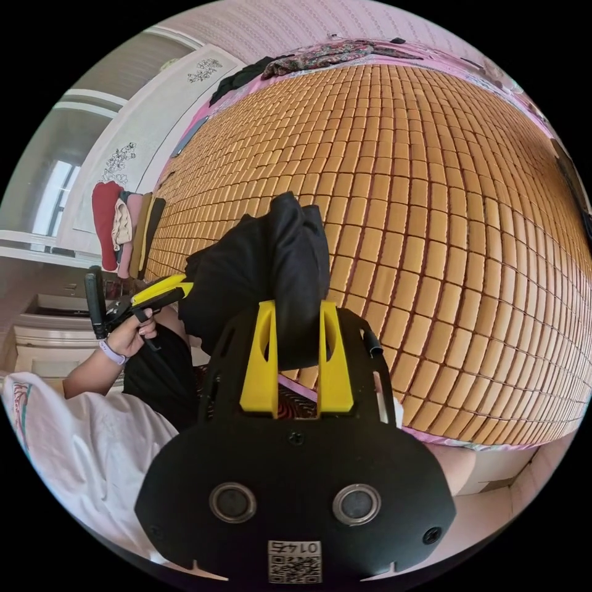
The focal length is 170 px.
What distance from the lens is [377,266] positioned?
0.155 metres

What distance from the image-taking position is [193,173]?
36.8cm

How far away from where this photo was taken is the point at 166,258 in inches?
14.49

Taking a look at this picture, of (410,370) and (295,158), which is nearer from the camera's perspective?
(410,370)

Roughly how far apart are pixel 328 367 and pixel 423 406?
13.6cm

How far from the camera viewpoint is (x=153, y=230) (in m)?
0.455

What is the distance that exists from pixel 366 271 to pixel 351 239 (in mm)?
38

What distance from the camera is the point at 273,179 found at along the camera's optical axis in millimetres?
219

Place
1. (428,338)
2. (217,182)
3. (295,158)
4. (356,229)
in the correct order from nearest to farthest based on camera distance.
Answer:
(428,338) < (356,229) < (295,158) < (217,182)

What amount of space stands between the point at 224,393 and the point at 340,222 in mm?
185

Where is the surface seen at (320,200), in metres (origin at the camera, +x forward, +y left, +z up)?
(0.186, -0.029, 0.123)

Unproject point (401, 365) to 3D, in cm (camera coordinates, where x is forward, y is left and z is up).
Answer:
(13.6, -9.6, -5.7)

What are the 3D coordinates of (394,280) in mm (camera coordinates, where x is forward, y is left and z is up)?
(146, -91, 21)

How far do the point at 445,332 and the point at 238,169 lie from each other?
40.2 cm

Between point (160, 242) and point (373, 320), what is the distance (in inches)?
23.26

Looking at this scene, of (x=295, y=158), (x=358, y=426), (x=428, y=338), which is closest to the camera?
(x=358, y=426)

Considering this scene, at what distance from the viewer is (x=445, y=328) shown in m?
0.120

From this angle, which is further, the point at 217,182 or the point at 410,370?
the point at 217,182

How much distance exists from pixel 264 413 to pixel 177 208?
20.88 inches

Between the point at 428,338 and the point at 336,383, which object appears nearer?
the point at 336,383

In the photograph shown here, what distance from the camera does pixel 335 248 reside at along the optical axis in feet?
0.574

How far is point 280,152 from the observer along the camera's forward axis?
0.224m

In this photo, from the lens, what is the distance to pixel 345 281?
0.167 metres
